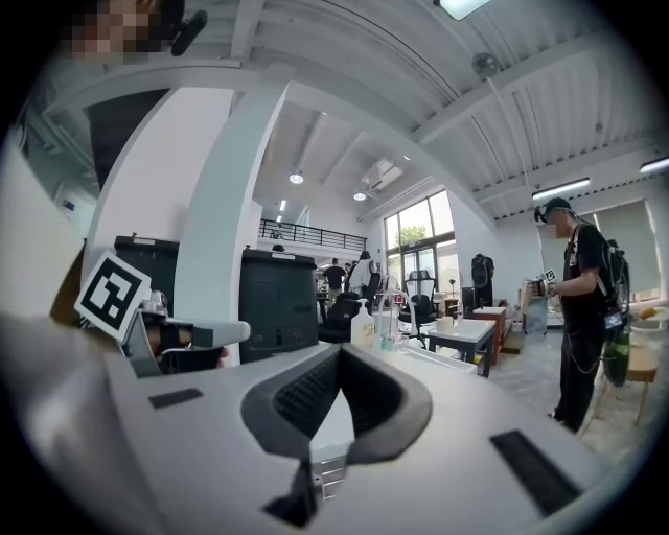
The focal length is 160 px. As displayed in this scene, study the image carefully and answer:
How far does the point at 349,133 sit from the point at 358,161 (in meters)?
1.061

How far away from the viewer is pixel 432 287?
2.290m

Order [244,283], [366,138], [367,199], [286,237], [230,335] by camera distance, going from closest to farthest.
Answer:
[230,335]
[244,283]
[366,138]
[286,237]
[367,199]

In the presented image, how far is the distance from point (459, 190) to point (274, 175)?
20.286 ft

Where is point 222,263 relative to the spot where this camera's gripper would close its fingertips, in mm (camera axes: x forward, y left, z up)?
(374, 408, 61)

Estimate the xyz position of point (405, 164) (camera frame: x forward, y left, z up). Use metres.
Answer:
(4.681, -2.246, 3.515)

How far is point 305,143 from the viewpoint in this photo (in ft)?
15.119

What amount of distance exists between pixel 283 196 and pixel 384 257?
15.674 feet

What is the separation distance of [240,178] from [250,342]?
0.796 metres

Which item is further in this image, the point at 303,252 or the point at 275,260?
the point at 303,252

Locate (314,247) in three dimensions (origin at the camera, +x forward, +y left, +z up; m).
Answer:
(6.157, 1.025, 0.751)

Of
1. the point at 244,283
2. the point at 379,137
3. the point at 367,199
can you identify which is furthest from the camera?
the point at 367,199

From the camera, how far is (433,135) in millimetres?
1243

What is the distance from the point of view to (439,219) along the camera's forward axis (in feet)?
15.203

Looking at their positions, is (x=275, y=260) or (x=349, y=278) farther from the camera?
(x=349, y=278)

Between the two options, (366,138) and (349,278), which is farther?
(366,138)

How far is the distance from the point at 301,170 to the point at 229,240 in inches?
254.78

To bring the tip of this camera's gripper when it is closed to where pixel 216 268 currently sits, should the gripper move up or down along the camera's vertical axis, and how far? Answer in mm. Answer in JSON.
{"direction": "up", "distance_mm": 46}

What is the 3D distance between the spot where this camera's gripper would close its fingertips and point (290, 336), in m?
0.876

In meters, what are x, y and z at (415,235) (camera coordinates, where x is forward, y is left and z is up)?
(5.472, -2.798, 1.130)

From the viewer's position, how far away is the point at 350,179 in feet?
19.627

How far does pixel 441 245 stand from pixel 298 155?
237.18 inches

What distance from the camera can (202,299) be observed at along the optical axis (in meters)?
0.435

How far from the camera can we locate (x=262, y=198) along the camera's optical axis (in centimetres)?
549.1

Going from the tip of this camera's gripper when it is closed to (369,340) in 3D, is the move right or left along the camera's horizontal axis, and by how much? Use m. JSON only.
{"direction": "right", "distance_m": 0.142}

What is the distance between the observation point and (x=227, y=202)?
504 mm

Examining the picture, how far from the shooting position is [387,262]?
652.0 centimetres
